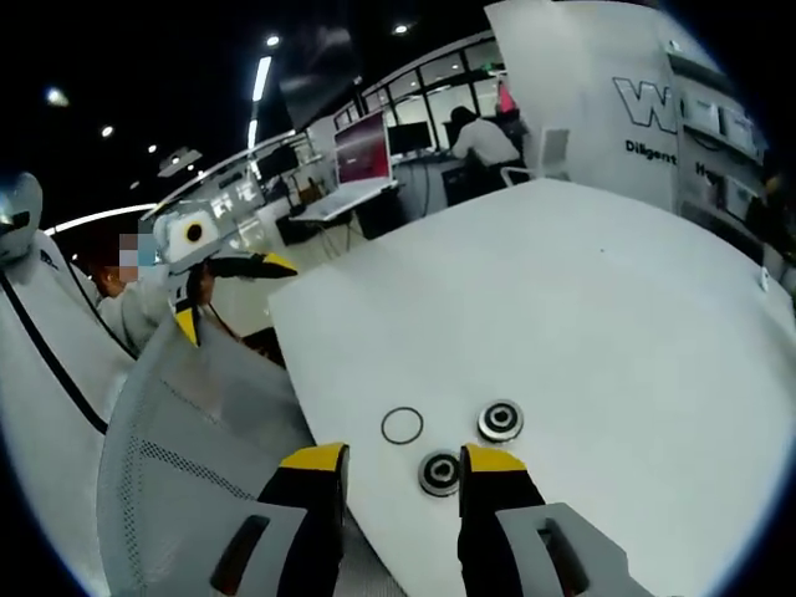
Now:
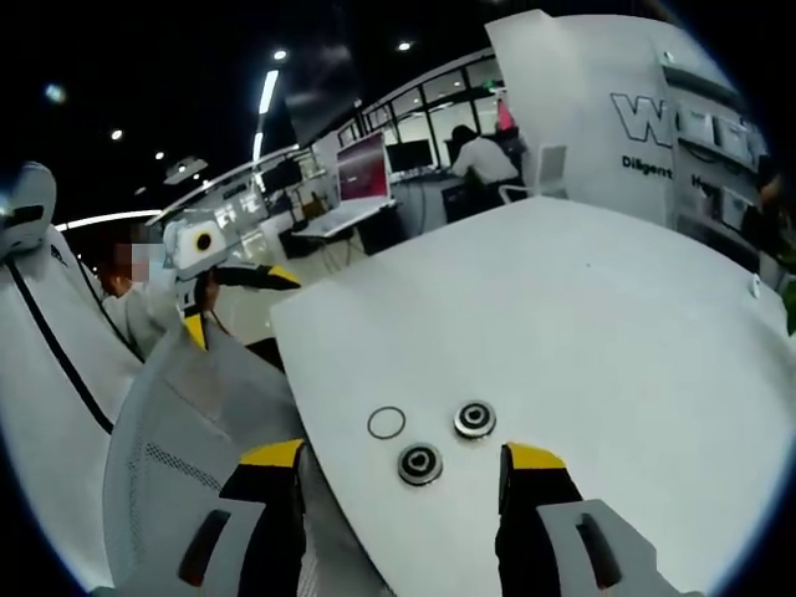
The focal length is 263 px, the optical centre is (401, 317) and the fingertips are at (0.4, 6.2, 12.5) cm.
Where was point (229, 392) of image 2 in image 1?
[225, 389]
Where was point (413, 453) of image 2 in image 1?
[435, 461]
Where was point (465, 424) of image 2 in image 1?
[491, 427]
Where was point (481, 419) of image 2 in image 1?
[509, 421]
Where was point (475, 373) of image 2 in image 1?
[488, 368]
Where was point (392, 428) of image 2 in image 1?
[409, 432]
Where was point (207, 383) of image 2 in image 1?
[201, 380]
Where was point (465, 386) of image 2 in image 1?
[480, 383]
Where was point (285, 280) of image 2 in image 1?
[281, 267]
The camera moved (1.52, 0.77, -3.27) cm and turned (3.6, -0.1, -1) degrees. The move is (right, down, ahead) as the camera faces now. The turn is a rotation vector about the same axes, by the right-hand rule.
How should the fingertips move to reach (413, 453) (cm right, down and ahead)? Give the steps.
Match in image 1: (435, 461)
Lens distortion: too large to triangulate
Estimated depth ~ 21.9 cm
Right of the camera ~ 1.2 cm
Down from the camera ~ 12.5 cm
From the fingertips = (right, down, depth) - fingertips = (1.2, 12.5, 21.9) - (0.4, 6.2, 12.5) = (0.8, 6.3, 9.4) cm
Would closing now pinch that exact spot? no
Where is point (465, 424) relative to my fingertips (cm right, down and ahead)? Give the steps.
Match in image 1: (491, 427)
Lens distortion: too large to triangulate
Estimated depth ~ 23.3 cm
Right of the camera ~ 6.2 cm
Down from the camera ~ 10.3 cm
From the fingertips = (right, down, depth) - fingertips = (6.2, 10.3, 23.3) - (0.4, 6.2, 12.5) = (5.8, 4.1, 10.8) cm
Would closing now pinch that exact spot? no
